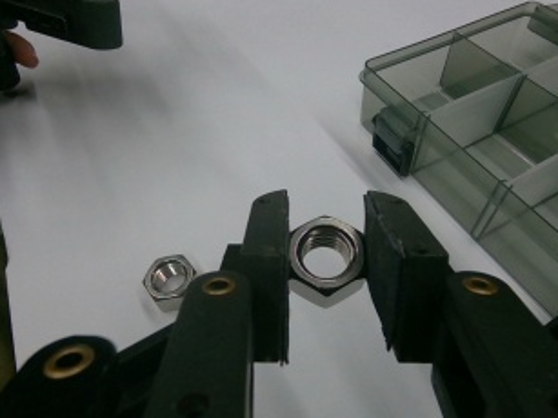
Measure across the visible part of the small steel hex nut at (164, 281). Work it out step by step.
Physical span ≈ 2.0 cm
Edge pixels: (150, 296), (186, 260)
Span in pixels = √((186 - 150)² + (296 - 260)²) = 51 px
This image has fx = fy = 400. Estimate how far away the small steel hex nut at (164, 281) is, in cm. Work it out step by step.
Distance = focal length × physical span / span in pixels = 400 × 2.0 / 51 = 15.7 cm
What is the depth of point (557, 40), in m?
0.24
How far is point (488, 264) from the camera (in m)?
0.18
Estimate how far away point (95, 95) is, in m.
0.27
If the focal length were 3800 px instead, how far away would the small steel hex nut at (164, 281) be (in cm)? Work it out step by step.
Distance = focal length × physical span / span in pixels = 3800 × 2.0 / 51 = 149.0 cm
